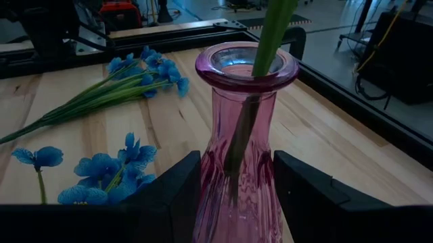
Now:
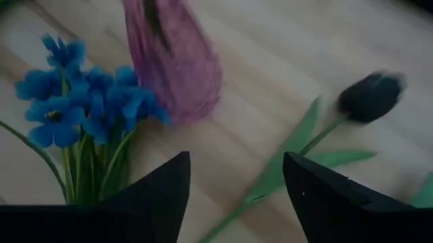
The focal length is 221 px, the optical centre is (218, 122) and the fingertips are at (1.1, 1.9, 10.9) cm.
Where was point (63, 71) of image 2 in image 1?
[124, 166]
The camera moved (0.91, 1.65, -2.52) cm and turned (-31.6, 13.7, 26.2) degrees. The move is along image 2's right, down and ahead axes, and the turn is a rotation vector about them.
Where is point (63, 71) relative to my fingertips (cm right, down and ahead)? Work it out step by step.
Same point in image 1: (124, 166)
Lens distortion: too large to triangulate
Depth ≈ 15.1 cm
Right of the camera ≈ -10.7 cm
Down from the camera ≈ -3.6 cm
From the fingertips = (right, down, depth) - fingertips = (-10.7, -3.6, 15.1) - (1.1, 1.9, 10.9) = (-11.8, -5.5, 4.2) cm
Between the fingers? no
